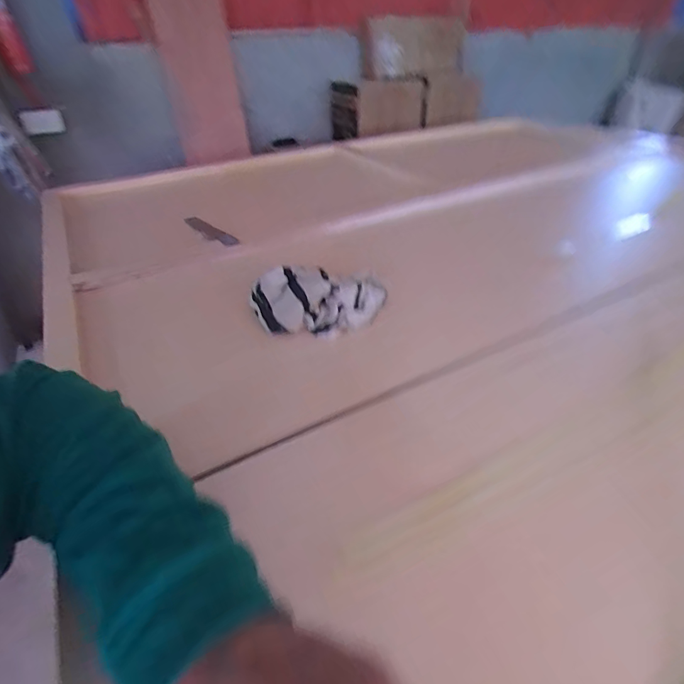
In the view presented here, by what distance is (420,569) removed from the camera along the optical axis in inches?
13.35

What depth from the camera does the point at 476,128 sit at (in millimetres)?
1550

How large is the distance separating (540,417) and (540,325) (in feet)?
0.652

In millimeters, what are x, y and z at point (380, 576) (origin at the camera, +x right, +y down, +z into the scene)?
(30, 179, 331)

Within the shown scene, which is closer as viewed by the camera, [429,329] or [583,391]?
[583,391]

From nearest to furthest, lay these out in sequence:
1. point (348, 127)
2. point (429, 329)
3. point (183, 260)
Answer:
point (429, 329) < point (183, 260) < point (348, 127)

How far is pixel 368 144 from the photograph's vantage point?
1.467m

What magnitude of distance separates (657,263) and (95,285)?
917 mm

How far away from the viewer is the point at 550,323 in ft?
1.995

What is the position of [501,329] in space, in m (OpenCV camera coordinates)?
(0.215, -0.017, 0.584)

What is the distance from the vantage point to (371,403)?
1.527 feet

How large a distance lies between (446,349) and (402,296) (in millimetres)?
136

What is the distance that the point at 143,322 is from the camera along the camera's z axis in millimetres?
761

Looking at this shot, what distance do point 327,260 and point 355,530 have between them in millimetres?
587

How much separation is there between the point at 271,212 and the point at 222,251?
2.459 ft

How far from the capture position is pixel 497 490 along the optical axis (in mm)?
387

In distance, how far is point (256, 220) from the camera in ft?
4.838

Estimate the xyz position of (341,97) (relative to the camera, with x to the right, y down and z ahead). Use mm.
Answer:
(-1, -1105, 1959)

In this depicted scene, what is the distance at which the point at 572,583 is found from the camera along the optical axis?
0.345 metres

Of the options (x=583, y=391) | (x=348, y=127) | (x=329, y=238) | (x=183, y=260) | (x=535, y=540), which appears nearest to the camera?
(x=535, y=540)

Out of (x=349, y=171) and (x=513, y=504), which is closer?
(x=513, y=504)

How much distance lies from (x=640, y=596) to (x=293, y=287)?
471 mm

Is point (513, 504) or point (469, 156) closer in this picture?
point (513, 504)
